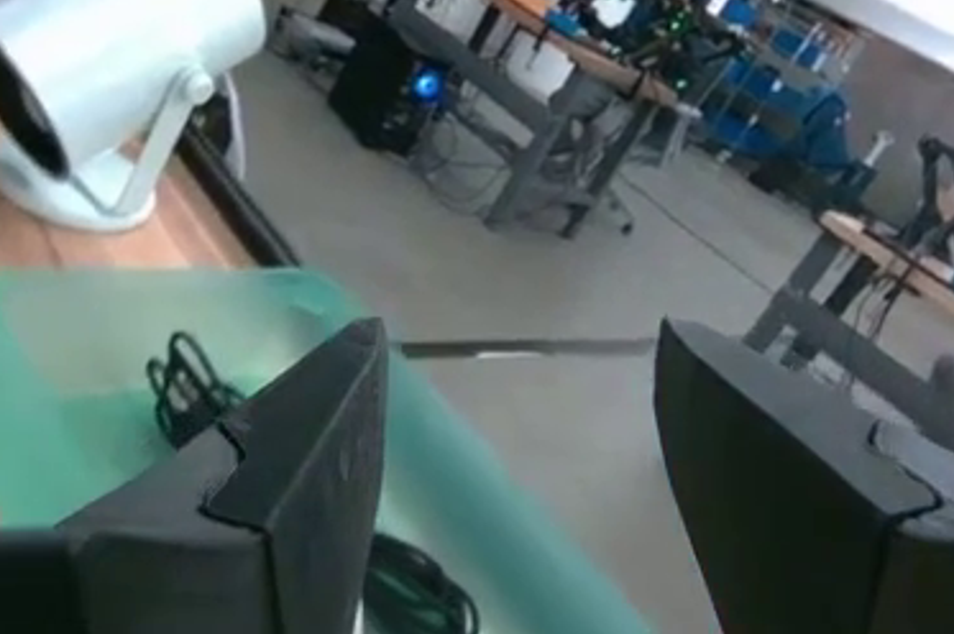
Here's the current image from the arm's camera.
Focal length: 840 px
Question: Which side of the frame, left or right, holds the teal bin at (x=72, y=325)?
Answer: left

Question: Is the teal bin at (x=72, y=325) closer to the image's right edge than to its left edge?
Answer: no

